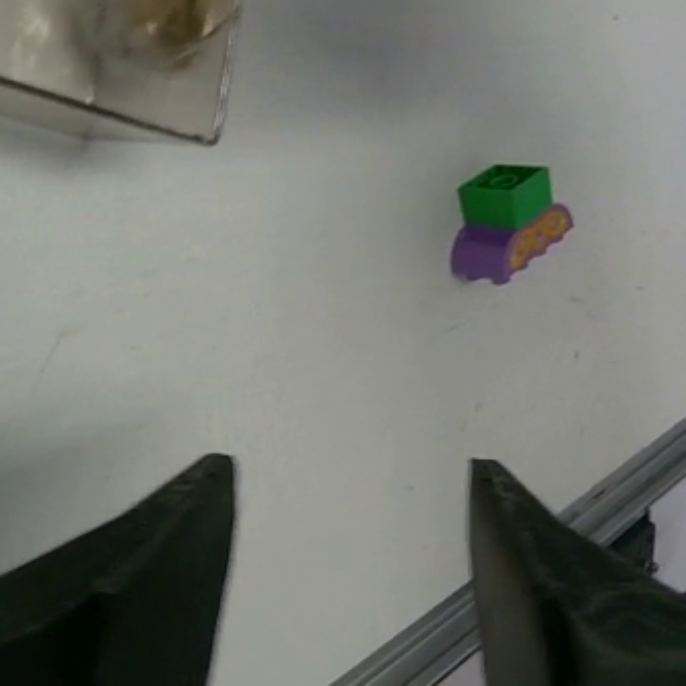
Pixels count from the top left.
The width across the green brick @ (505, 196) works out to 0.04m.
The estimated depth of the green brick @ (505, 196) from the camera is 0.37m.
